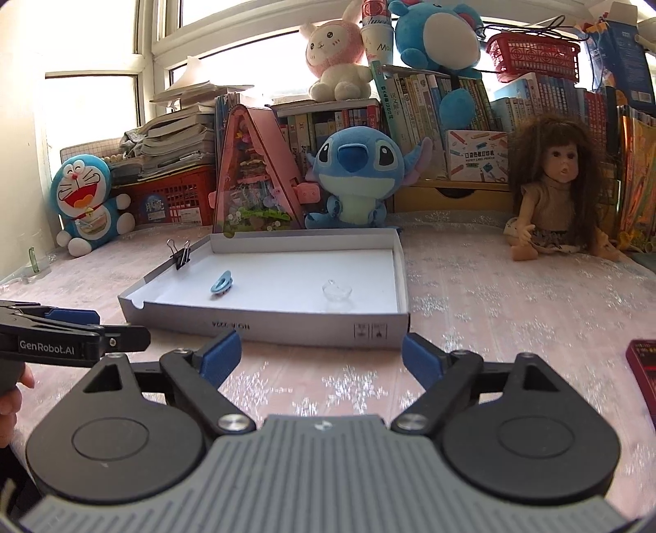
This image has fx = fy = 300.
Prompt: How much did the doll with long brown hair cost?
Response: The photo doesn't show what the doll cost, so I can't tell.

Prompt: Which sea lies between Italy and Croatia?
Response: The Adriatic Sea

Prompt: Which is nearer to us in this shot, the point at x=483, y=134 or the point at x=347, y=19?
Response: point at x=483, y=134

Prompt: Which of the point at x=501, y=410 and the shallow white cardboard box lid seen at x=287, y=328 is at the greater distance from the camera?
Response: shallow white cardboard box lid seen at x=287, y=328

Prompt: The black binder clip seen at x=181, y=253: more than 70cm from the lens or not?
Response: No.

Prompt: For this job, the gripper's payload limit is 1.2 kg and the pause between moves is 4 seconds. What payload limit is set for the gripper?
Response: The gripper's payload limit is set to 1.2 kg.

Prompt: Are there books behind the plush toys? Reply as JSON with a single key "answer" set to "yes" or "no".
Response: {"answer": "yes"}

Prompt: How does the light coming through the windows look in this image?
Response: Very bright and overexposed

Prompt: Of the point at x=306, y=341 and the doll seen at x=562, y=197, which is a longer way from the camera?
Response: doll seen at x=562, y=197

